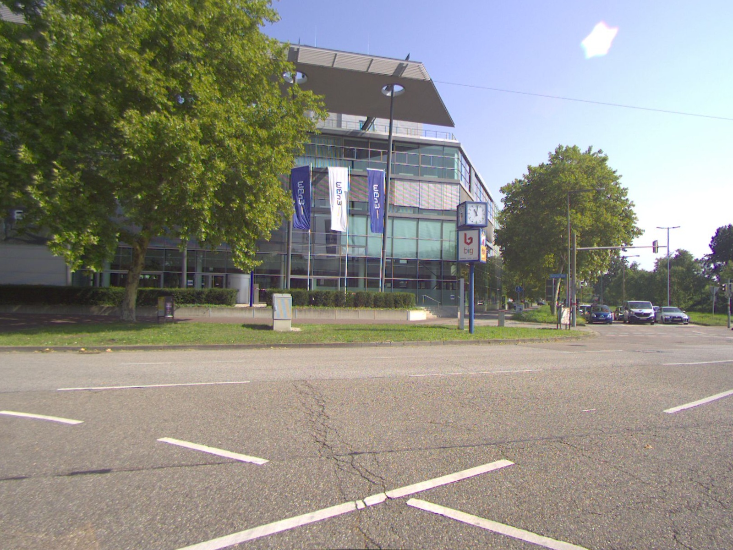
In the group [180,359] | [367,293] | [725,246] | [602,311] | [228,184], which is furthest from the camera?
[725,246]

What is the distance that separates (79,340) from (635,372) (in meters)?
14.2

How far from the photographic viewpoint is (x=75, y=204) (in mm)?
15028

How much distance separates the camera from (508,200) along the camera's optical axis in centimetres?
4360

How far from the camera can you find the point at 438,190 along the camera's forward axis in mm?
45486

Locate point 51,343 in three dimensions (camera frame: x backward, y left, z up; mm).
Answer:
(-12640, 8842, -1853)

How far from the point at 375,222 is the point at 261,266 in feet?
70.9

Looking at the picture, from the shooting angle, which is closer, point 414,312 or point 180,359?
point 180,359

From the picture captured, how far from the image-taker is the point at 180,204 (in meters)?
16.4

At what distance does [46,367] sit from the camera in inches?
362

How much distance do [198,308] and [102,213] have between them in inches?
474

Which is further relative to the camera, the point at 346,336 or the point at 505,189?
the point at 505,189

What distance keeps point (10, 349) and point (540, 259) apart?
152ft

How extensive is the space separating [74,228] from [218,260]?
106 feet

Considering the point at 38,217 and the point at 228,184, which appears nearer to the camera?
the point at 38,217

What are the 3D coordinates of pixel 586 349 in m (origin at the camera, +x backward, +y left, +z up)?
(-13.02, -6.37, -2.07)

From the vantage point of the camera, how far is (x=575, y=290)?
31275mm

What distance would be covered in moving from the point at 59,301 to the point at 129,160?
14859 millimetres

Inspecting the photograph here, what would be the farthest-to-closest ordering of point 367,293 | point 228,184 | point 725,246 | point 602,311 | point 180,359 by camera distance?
point 725,246
point 602,311
point 367,293
point 228,184
point 180,359

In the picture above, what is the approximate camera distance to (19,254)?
3541 cm

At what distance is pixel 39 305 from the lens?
2537 cm

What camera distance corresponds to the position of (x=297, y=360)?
34.8 ft

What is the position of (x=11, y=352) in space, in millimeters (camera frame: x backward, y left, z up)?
(-11400, 8980, -1884)
